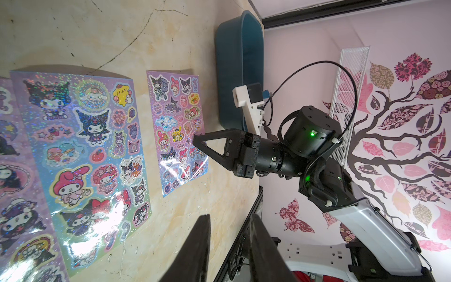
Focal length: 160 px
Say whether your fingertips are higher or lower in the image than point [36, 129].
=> lower
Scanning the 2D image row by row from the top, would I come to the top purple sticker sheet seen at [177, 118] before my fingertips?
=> yes
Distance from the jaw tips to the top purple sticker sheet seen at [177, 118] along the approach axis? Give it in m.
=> approx. 0.171 m
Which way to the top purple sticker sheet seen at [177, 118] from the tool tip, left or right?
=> left
